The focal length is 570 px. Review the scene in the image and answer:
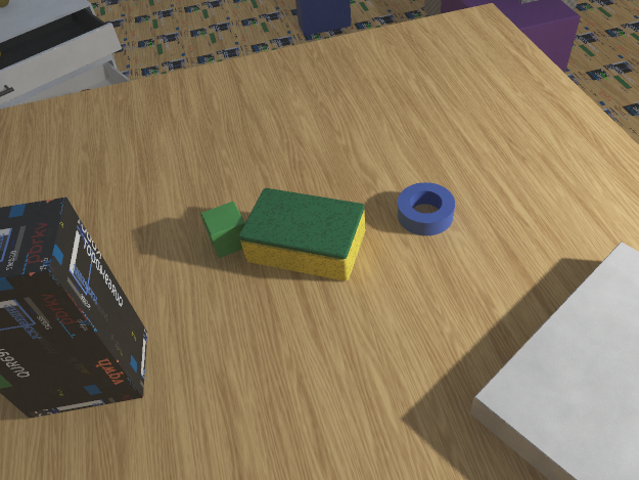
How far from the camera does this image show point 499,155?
63.2 cm

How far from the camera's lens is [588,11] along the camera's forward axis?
2413 mm

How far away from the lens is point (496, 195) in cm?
59.1

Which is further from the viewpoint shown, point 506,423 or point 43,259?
point 506,423

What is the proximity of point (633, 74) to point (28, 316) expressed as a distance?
2300 millimetres

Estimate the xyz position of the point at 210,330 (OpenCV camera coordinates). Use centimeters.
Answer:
(-9.8, 8.1, 51.3)

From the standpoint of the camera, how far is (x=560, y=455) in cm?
38.3

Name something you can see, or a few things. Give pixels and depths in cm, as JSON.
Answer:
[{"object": "box", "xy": [35, 308], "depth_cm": 37.0}, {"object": "sponge", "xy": [304, 233], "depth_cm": 52.6}]

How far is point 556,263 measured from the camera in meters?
0.526

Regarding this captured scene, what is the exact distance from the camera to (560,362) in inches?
16.85

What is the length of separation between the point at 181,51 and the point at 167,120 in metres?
1.904

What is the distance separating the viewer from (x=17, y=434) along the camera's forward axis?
1.523ft

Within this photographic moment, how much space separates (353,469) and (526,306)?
0.687ft

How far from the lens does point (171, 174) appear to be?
2.160ft

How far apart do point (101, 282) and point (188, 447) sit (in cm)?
14.4

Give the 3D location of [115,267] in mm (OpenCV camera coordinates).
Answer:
(-204, 28, 572)
